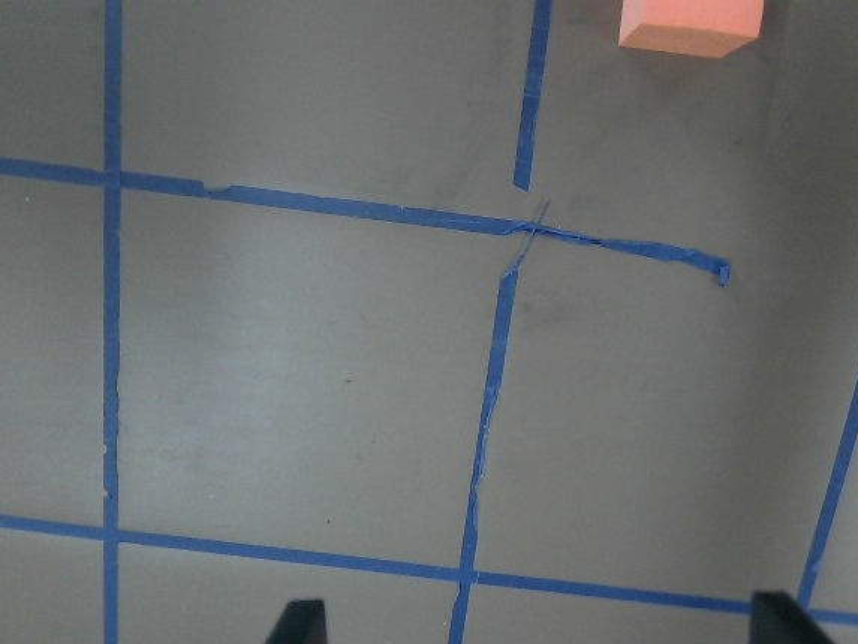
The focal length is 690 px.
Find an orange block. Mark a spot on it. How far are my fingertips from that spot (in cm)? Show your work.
Where the fingertips would meet: pixel (535, 615), depth ≈ 16.0 cm
Orange block: pixel (707, 29), depth ≈ 34.4 cm
Forward = object depth − fingertip depth = 34.4 − 16.0 = 18.4 cm
Right of the fingertips ≈ 9.8 cm
Down from the fingertips ≈ -22.2 cm
Distance = √(forward² + right² + down²) = √(18.4² + 9.8² + (-22.2)²) = 30.5 cm
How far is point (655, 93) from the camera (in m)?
0.40
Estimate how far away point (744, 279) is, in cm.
43.1
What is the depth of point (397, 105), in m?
0.41
